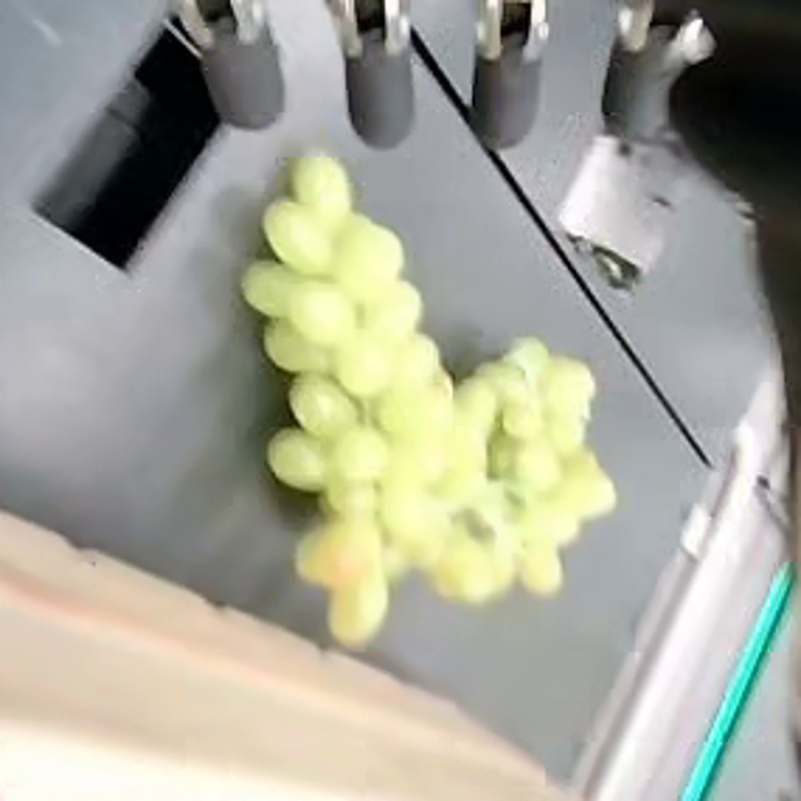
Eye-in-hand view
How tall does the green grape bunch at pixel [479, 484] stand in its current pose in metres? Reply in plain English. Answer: The green grape bunch at pixel [479, 484] stands 0.067m high.
